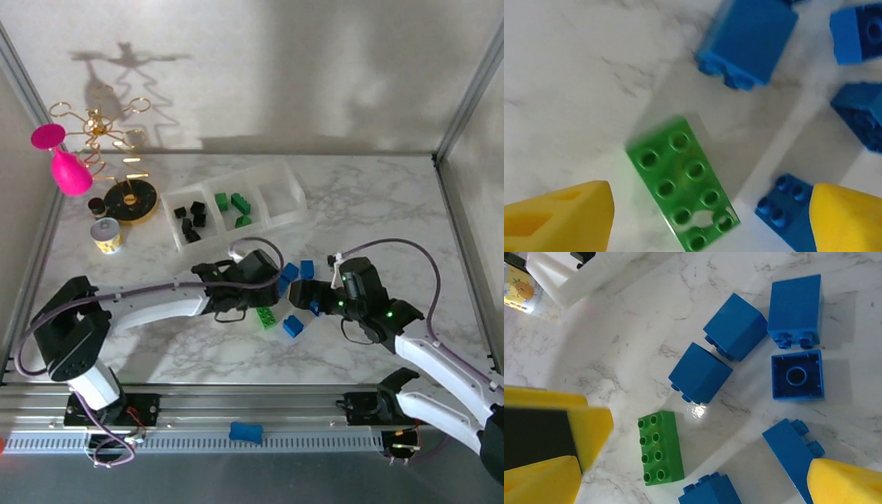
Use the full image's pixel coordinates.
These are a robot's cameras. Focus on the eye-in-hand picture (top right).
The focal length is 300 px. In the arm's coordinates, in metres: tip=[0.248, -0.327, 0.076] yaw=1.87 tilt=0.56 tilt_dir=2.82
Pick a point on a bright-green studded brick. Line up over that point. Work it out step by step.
Bright-green studded brick: pixel (682, 186)
Going straight down, the gripper lands at: (679, 162)
Gap right in the picture ≈ 0.001 m
Gap up in the picture ≈ -0.012 m
Picture right, in the arm's axes = (cos(yaw), sin(yaw)) = (cos(1.87), sin(1.87)) = (-0.295, 0.956)
Picture up, in the arm's axes = (-sin(yaw), cos(yaw)) = (-0.956, -0.295)
Move = gap right × picture right + gap up × picture up = 0.001 × (-0.295, 0.956) + (-0.012) × (-0.956, -0.295) = (0.011, 0.004) m
Goal = tip + move = (0.248, -0.327) + (0.011, 0.004) = (0.259, -0.323) m
Length of the move = √(0.011² + 0.004²) = 0.012 m
Lined up to begin with (within 0.02 m)? 0.012 < 0.02, so yes
